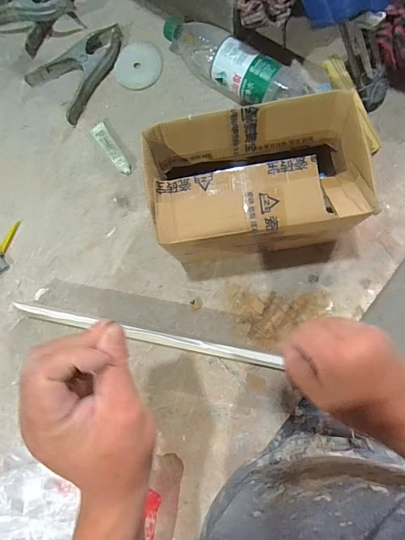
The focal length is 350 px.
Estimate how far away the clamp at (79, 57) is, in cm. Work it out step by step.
Opposite edges: (117, 24), (73, 125)
Actual size ≈ 17.4 cm
Size in the image = √((117 − 73)² + (125 − 24)²) = 110 px
Depth = focal length × actual size ÷ size in the image = 350 × 17.4 ÷ 110 = 55.4 cm
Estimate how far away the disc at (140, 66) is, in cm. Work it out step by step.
Opposite edges: (113, 69), (162, 69)
Actual size ≈ 7.8 cm
Size in the image = 162 − 113 = 49 px
Depth = focal length × actual size ÷ size in the image = 350 × 7.8 ÷ 49 = 55.7 cm
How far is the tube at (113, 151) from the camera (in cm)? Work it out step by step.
Opposite edges: (95, 125), (128, 175)
Actual size ≈ 9.1 cm
Size in the image = √((128 − 95)² + (175 − 125)²) = 60 px
Depth = focal length × actual size ÷ size in the image = 350 × 9.1 ÷ 60 = 53.1 cm
